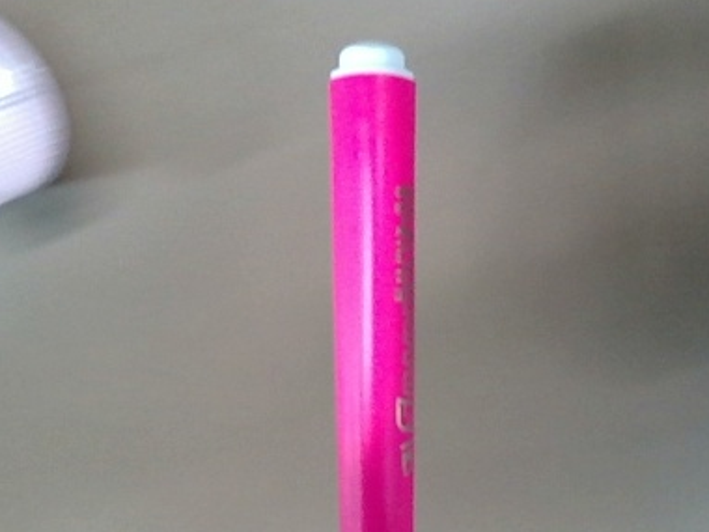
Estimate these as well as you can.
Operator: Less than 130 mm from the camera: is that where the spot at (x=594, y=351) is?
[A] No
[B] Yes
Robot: A
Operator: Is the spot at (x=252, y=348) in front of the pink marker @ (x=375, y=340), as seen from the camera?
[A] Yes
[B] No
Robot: B
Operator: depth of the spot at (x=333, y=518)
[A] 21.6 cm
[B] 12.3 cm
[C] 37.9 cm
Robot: C
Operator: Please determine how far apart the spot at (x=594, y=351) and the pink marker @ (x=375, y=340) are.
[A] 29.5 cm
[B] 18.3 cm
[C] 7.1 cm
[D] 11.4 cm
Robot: B
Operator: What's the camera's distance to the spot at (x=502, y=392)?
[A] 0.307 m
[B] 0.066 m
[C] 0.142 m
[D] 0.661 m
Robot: A
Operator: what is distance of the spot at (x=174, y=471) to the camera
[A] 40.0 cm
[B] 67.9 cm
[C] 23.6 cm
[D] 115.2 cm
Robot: A
